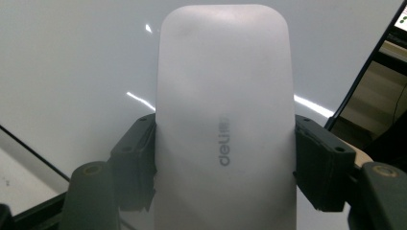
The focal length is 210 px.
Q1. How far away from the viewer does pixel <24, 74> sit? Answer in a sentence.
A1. Its depth is about 7.2 inches.

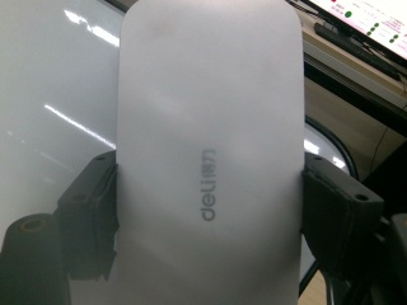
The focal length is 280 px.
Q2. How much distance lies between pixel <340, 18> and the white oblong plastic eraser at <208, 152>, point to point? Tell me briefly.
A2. Roughly 60.7 inches in a straight line.

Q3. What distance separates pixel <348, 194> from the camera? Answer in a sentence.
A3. Its depth is about 2.9 inches.

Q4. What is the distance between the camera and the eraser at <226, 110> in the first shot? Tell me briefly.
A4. Around 3.5 inches.

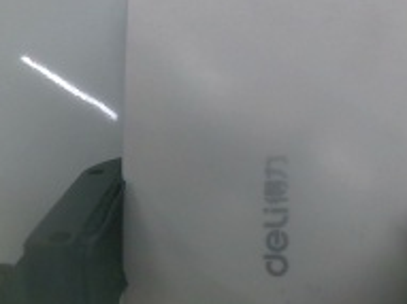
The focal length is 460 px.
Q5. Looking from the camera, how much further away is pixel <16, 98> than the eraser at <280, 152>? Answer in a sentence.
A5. Pixel <16, 98> is farther by 1.5 inches.

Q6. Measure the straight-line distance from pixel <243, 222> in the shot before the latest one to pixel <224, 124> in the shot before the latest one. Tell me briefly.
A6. 1.2 inches

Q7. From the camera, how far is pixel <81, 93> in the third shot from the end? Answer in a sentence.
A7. That's 6.8 inches.

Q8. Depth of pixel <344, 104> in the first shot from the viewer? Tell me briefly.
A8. Around 5.6 inches.

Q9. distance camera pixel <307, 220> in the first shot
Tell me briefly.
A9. Maybe 9.5 inches.

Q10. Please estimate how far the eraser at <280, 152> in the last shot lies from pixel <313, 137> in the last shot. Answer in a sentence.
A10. It's about 0.3 inches.

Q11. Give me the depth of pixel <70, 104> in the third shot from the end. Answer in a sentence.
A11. Pixel <70, 104> in the third shot from the end sits about 6.8 inches away.

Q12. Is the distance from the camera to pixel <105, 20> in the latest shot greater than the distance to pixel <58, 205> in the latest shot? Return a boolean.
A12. true

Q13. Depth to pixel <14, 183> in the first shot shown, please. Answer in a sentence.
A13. That's 7.0 inches.

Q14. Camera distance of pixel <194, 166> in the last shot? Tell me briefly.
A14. Roughly 3.5 inches.

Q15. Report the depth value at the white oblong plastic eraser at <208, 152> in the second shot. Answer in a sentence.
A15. I'd say 3.5 inches.

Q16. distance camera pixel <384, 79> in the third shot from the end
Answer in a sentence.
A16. Pixel <384, 79> in the third shot from the end sits about 47.9 inches away.

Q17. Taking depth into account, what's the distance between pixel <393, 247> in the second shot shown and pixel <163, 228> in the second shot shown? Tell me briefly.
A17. Around 2.3 inches, point to point.

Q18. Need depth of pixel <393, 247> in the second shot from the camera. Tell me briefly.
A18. About 2.5 inches.

